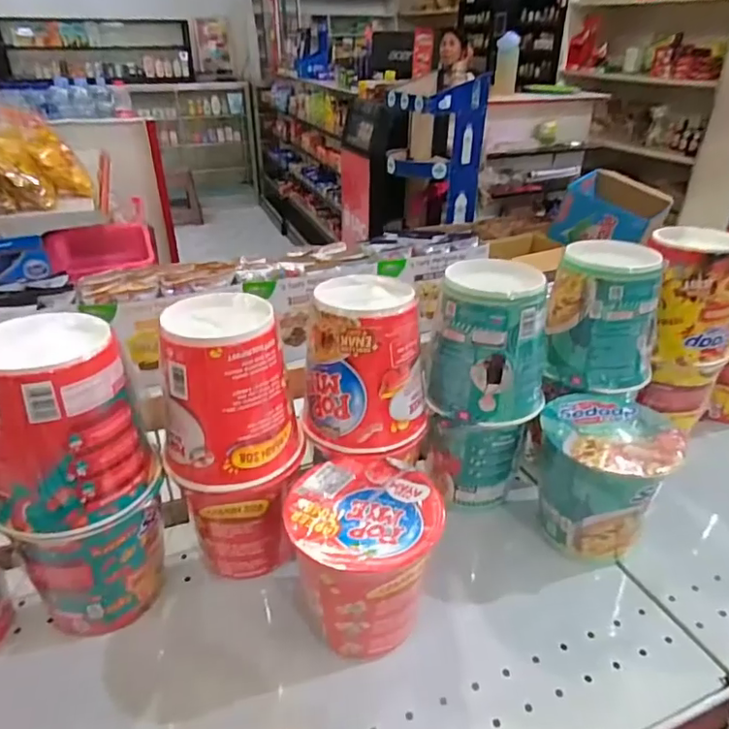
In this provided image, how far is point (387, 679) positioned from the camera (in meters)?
0.374

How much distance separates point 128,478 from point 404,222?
7.687 ft

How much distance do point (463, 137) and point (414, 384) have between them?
1.985 meters

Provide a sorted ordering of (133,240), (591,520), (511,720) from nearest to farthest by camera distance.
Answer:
(511,720) < (591,520) < (133,240)

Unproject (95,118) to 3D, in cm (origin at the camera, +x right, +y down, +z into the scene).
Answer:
(-95.7, -87.5, 193.6)

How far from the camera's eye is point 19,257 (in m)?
1.293

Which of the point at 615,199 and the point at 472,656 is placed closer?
the point at 472,656

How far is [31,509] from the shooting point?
1.076 feet

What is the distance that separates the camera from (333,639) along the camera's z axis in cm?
37.1

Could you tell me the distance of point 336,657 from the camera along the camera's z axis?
38.7 cm

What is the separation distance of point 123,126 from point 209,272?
1623 millimetres

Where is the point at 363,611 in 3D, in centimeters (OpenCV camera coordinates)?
(-0.1, 15.7, 34.6)

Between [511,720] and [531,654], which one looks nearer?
[511,720]

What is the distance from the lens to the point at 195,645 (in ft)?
1.292

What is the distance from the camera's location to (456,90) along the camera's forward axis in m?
2.125

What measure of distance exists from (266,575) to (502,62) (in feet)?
8.785

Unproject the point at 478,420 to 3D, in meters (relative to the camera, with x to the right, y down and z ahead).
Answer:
(0.092, 0.045, 0.440)

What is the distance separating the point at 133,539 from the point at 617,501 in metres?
0.353

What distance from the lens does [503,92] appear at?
256.2 centimetres

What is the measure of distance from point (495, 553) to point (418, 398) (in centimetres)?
15.7

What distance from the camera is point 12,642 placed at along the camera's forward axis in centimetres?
39.3

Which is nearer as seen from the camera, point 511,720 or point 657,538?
point 511,720

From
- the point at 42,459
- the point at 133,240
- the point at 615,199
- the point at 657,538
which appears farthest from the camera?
the point at 615,199
